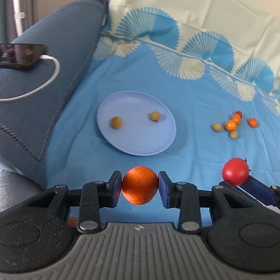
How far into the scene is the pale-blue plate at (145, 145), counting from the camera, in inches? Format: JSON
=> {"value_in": 15.6}
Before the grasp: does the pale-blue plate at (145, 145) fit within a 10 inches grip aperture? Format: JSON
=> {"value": true}
